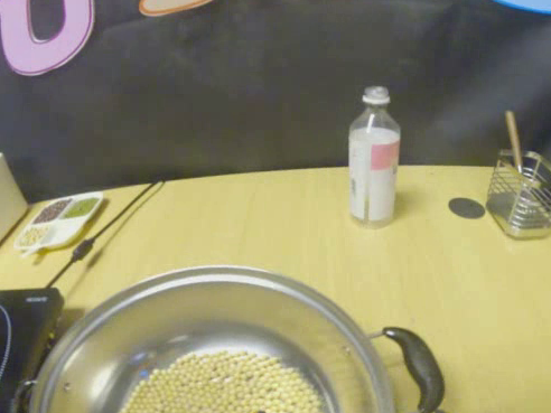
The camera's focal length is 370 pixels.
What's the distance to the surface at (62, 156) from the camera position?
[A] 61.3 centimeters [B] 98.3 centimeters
A

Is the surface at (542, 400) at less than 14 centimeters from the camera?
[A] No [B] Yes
A

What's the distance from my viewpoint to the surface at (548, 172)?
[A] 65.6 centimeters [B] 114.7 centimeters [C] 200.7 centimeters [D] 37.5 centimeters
D

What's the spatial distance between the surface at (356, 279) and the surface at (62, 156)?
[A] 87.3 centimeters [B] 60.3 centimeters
B

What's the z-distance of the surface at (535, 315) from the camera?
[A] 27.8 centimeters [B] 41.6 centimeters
A

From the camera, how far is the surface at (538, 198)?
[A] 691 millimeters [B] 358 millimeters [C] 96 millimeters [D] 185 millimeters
B

